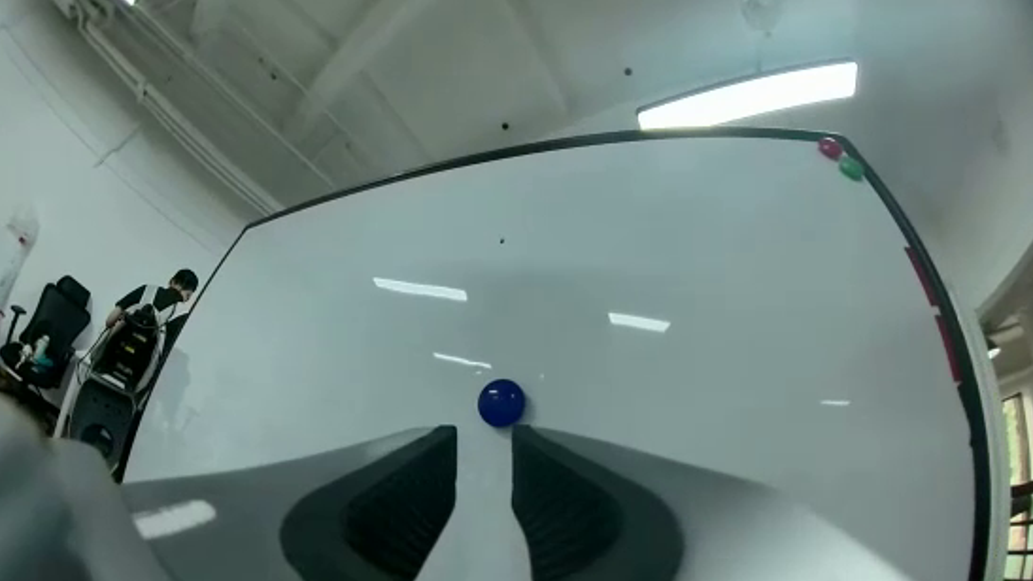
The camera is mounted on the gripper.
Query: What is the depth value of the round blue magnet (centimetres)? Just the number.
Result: 16.3
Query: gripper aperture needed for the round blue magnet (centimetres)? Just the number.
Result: 2.9
